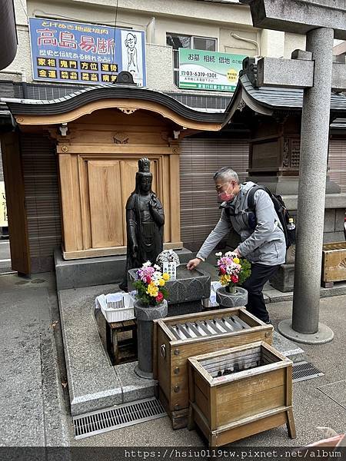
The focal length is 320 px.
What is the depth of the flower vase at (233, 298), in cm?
363.1
